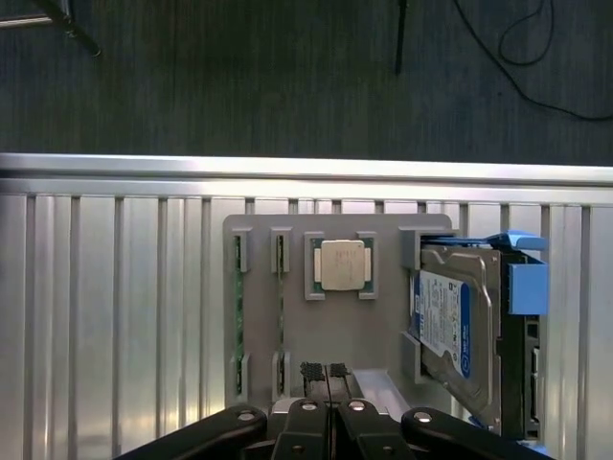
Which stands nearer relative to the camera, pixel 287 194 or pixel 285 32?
pixel 287 194

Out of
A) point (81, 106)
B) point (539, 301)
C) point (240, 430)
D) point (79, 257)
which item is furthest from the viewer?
point (81, 106)

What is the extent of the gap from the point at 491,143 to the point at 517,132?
97 millimetres

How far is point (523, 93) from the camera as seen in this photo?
4.067 feet

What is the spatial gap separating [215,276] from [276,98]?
3.182 feet

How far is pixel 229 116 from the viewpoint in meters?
1.184

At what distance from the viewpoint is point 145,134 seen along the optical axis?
1169mm

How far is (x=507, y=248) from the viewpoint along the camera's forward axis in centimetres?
20.8

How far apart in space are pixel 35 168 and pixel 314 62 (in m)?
1.027

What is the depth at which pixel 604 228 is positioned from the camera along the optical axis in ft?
1.176

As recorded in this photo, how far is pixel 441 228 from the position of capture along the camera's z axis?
34.5cm

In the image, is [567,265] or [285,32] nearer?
[567,265]

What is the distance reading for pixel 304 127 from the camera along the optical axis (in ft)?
3.922

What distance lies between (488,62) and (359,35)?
435mm

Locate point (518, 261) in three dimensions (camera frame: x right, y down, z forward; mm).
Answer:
(111, 14, 196)

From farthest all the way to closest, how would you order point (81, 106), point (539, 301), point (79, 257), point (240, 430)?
point (81, 106) > point (79, 257) > point (539, 301) > point (240, 430)

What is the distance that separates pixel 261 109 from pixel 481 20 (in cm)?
78.7

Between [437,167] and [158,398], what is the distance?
0.336 meters

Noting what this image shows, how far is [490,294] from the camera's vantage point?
20.4 centimetres

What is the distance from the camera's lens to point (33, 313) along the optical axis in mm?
340

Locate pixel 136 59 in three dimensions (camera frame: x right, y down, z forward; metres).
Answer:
(-0.531, -0.548, 1.173)

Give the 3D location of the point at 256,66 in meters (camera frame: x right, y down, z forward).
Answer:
(-0.157, -0.532, 1.190)

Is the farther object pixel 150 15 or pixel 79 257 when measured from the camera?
pixel 150 15
